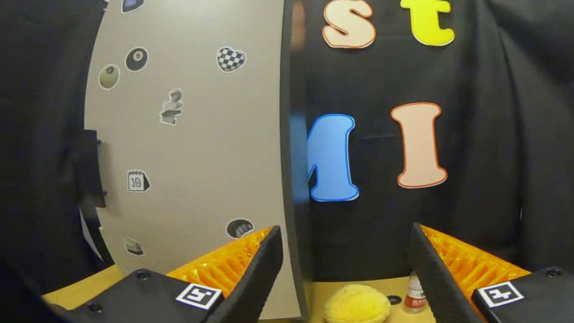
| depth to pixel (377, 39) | 75.7 centimeters. |
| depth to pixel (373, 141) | 79.2 centimeters. |
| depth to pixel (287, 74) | 28.6 centimeters. |
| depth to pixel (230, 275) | 10.7 centimeters. |
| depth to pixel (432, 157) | 74.8 centimeters. |
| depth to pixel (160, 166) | 33.7 centimeters. |
